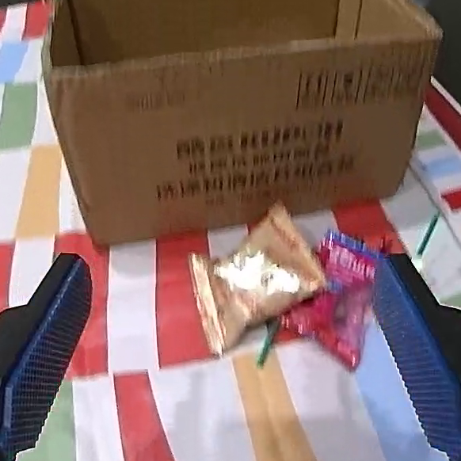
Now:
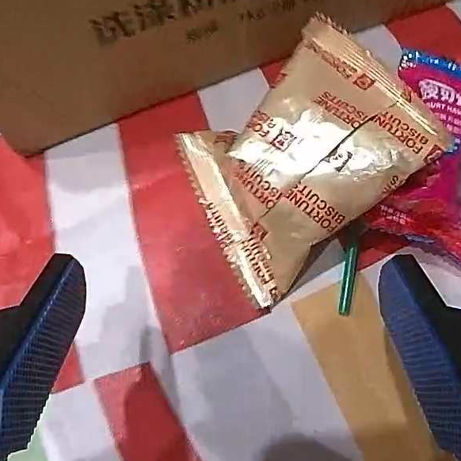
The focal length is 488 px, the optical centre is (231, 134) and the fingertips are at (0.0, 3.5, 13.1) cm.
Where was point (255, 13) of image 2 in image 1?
[246, 196]
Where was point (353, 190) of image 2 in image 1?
[274, 301]
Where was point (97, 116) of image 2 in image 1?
[146, 233]
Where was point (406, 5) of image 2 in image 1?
[347, 199]
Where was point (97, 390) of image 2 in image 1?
[113, 379]
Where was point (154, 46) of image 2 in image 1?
[186, 204]
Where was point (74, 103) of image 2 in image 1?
[135, 224]
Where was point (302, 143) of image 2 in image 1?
[250, 270]
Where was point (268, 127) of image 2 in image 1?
[235, 259]
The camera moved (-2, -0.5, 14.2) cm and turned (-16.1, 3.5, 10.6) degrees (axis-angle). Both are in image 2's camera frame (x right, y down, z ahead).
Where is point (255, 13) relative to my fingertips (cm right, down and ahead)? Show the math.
Same point in image 1: (246, 196)
Lens distortion: small
With the camera's turn undone = (246, 196) rotated by (16.1, -3.5, -10.6) degrees = (215, 58)
Disparity in y = 58 - 13 = 45 px
Pixels from centre = 58 - 134 = -76 px
Depth = (focal length * move down - pixels from centre * move ahead) / disparity = (488 * (-0.5) - (-76) * 14.2) / 45 = (-244 - (-1079.2)) / 45 = 835.2 / 45 = 18.6 cm
Right of the camera = (x - centre x) * depth / focal length = (255 - 231) * 18.6 / 488 = 0.9 cm
Down from the camera = (y - centre y) * depth / focal length = (13 - 134) * 18.6 / 488 = -4.6 cm
Offset = (right, down, depth) - fingertips = (0.9, -4.6, 18.6) - (0.0, 3.5, 13.1) = (0.9, -8.1, 5.5) cm
Between the fingers? no
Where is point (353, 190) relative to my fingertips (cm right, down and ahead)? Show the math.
Same point in image 1: (274, 301)
Lens distortion: small
With the camera's turn undone = (274, 301) rotated by (16.1, -3.5, -10.6) degrees = (259, 151)
Disparity in x = 259 - 353 = -94 px
Pixels from centre = 259 - 231 = 28 px
Depth = (focal length * move right - pixels from centre * move ahead) / disparity = (488 * (-2) - 28 * 14.2) / (-94) = (-976 - 397.6) / (-94) = -1373.6 / (-94) = 14.6 cm
Right of the camera: about 3.8 cm
Down from the camera: about 1.7 cm
Offset = (right, down, depth) - fingertips = (3.8, 1.7, 14.6) - (0.0, 3.5, 13.1) = (3.8, -1.8, 1.5) cm
Between the fingers? no
